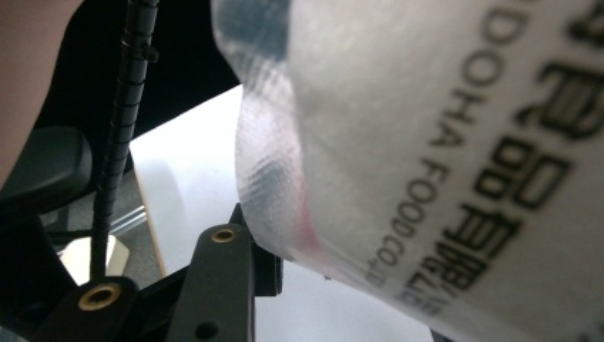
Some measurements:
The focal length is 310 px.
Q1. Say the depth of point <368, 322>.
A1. Maybe 190 millimeters.

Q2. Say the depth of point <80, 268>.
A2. Maybe 975 millimeters.

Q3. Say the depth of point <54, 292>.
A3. Maybe 297 millimeters.

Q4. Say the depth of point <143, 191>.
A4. Maybe 311 millimeters.

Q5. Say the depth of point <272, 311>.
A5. Maybe 208 millimeters.

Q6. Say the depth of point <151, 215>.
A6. Maybe 289 millimeters.

